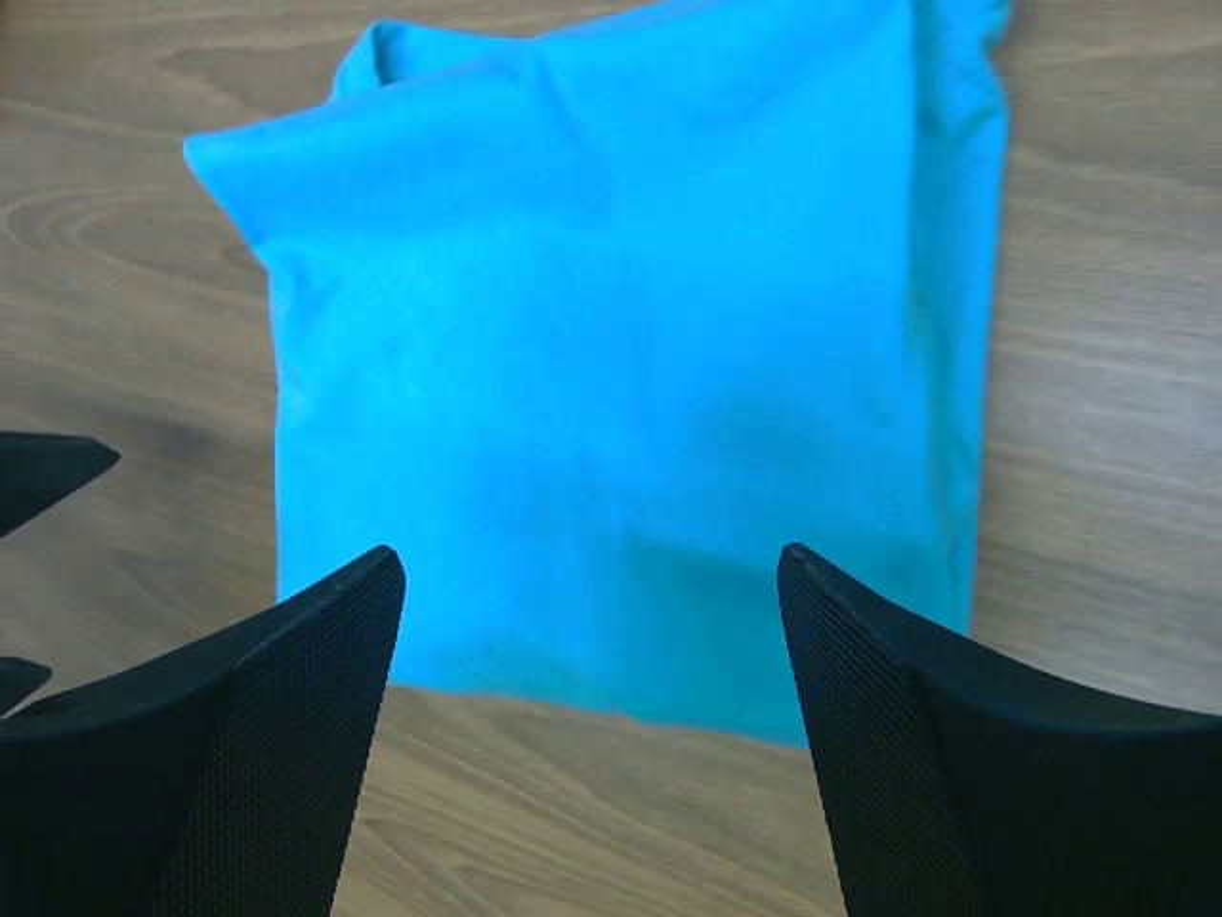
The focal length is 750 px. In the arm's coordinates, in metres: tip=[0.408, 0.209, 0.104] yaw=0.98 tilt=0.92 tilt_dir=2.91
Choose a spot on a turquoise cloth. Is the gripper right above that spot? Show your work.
Turquoise cloth: at (634, 285)
Going straight down, the gripper lands at: (684, 528)
Gap right in the picture ≈ -0.016 m
Gap up in the picture ≈ 0.067 m
Picture right, in the arm's axes = (cos(yaw), sin(yaw)) = (cos(0.98), sin(0.98)) = (0.557, 0.830)
Picture up, in the arm's axes = (-sin(yaw), cos(yaw)) = (-0.830, 0.557)
Move = gap right × picture right + gap up × picture up = -0.016 × (0.557, 0.830) + 0.067 × (-0.830, 0.557) = (-0.065, 0.024) m
Target = tip + move = (0.408, 0.209) + (-0.065, 0.024) = (0.343, 0.233) m
Distance to move = √((-0.065)² + 0.024²) = 0.069 m
Lined up (within 0.02 m)? 0.069 ≥ 0.02, so no
